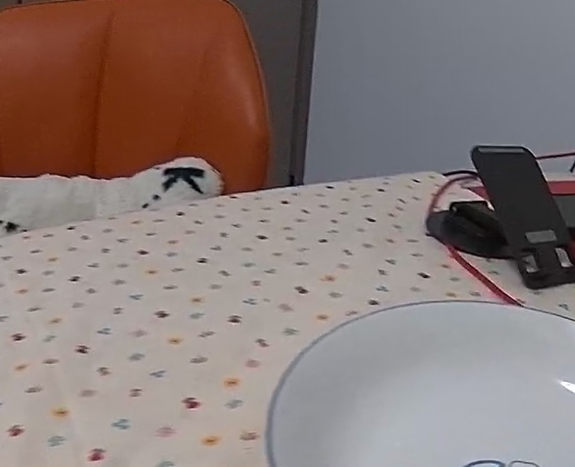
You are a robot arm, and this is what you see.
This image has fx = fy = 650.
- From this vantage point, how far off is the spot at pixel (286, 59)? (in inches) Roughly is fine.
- 73 in
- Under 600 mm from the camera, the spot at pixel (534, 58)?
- Nope
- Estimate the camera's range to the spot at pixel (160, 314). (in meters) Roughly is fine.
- 0.38 m
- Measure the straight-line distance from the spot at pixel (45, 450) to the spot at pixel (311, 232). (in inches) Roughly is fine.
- 11 in
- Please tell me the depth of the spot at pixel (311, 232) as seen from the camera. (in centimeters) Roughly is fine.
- 50 cm
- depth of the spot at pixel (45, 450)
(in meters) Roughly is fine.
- 0.27 m
